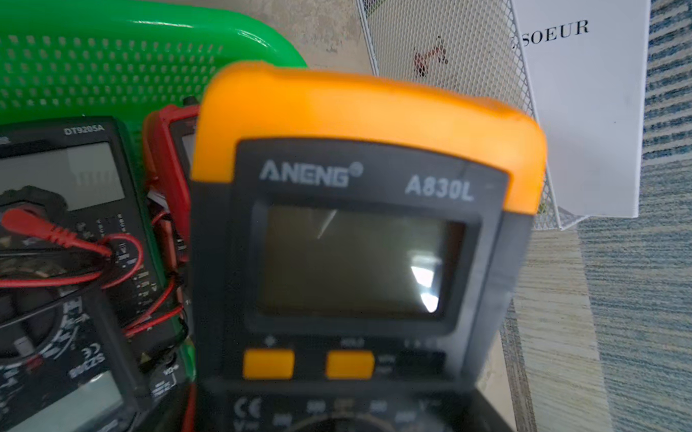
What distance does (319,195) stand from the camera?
0.059m

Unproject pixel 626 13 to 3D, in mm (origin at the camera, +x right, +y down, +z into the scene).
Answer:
(223, -152, 286)

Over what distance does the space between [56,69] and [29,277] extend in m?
0.131

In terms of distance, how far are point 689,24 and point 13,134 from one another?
0.591 metres

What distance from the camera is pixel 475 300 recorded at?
0.071m

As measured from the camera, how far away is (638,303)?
1.496 ft

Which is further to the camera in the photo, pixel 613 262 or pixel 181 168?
pixel 613 262

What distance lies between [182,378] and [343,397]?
0.173 meters

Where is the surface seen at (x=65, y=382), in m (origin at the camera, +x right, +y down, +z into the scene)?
(-0.121, 0.067, 0.141)

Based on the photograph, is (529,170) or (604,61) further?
(604,61)

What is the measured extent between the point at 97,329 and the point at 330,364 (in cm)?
13.9

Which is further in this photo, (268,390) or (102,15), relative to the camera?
(102,15)

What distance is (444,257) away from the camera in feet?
0.223

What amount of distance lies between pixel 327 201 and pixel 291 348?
0.028m

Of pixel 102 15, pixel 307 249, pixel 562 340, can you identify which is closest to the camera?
pixel 307 249

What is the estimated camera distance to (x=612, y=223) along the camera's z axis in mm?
463

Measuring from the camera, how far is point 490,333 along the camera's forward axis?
2.90 inches

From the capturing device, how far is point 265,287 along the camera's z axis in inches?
2.49

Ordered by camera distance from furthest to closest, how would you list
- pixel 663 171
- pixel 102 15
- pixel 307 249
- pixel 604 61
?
pixel 663 171 → pixel 604 61 → pixel 102 15 → pixel 307 249

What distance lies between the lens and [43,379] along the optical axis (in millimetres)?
136

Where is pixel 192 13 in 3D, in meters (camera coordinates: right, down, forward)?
(-0.098, -0.121, 0.207)

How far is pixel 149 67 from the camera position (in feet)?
0.728

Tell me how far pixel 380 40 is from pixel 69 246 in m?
0.383
